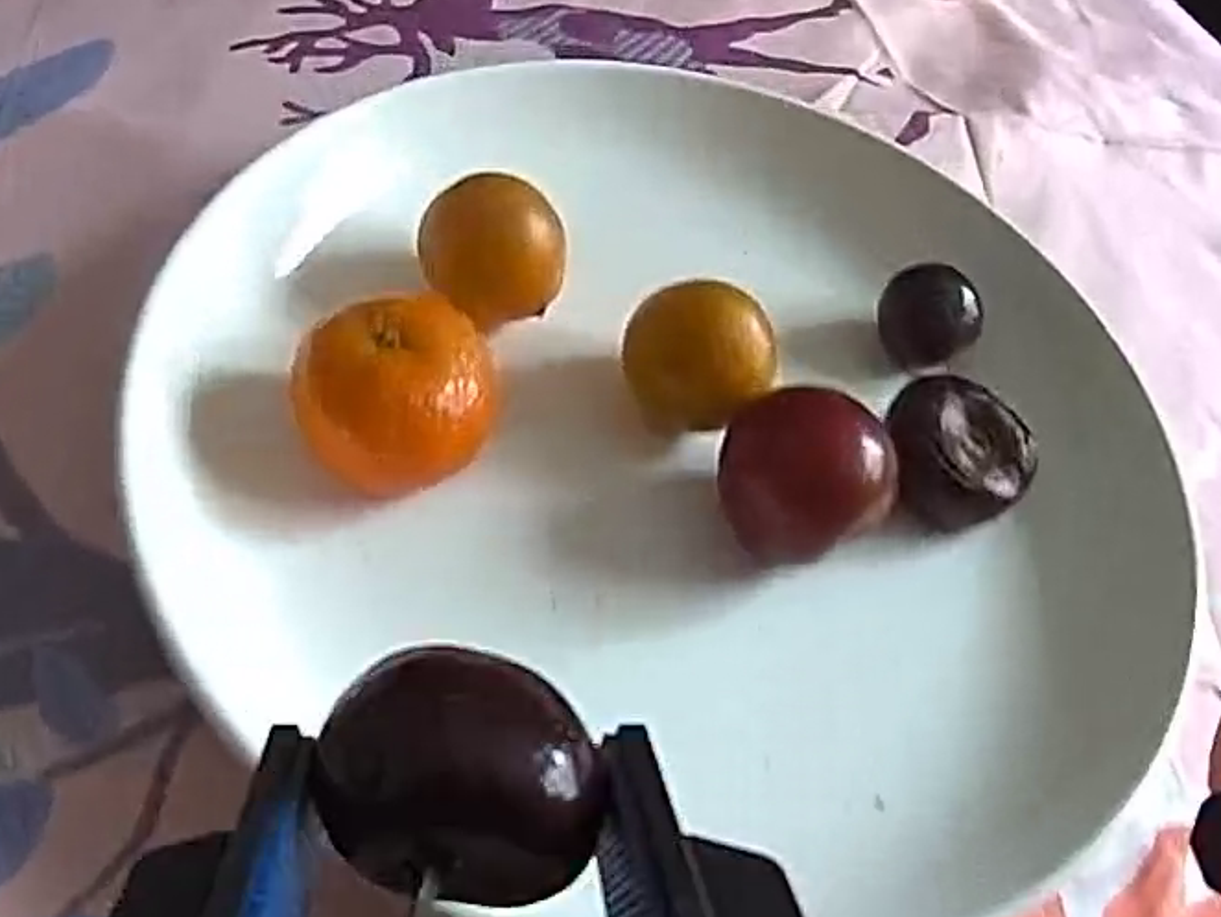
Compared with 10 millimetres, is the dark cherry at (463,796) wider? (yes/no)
Yes
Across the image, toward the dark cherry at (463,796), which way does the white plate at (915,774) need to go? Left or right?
Left
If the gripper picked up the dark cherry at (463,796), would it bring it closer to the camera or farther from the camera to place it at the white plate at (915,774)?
Farther
